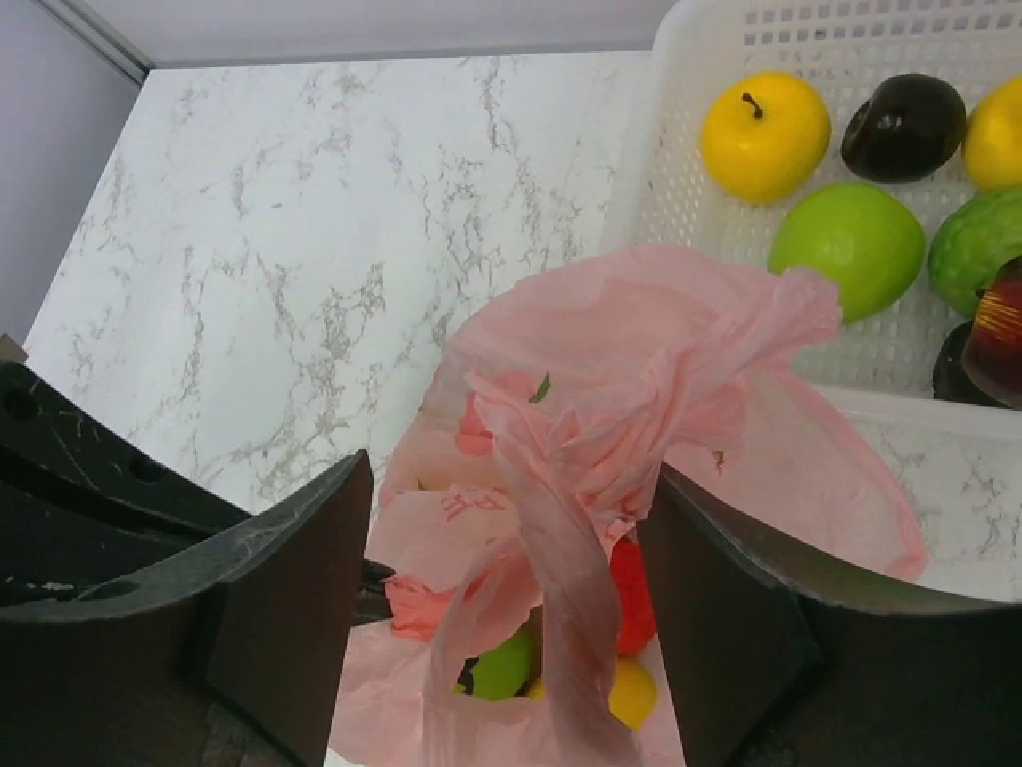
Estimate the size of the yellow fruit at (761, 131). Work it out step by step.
Physical size: about 7.5 cm
Edges: (723, 93), (807, 177)
Size in the image = sqrt((807 - 723)^2 + (177 - 93)^2) = 119 px
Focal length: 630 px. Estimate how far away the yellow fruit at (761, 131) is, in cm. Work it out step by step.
Distance from the camera = focal length * physical size / size in the image = 630 * 7.5 / 119 = 39.7 cm
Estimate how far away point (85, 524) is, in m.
0.150
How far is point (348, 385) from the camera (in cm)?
52.1
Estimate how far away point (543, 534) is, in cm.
13.2
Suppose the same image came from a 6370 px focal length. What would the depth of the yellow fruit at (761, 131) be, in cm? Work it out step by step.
Distance from the camera = focal length * physical size / size in the image = 6370 * 7.5 / 119 = 401.5 cm
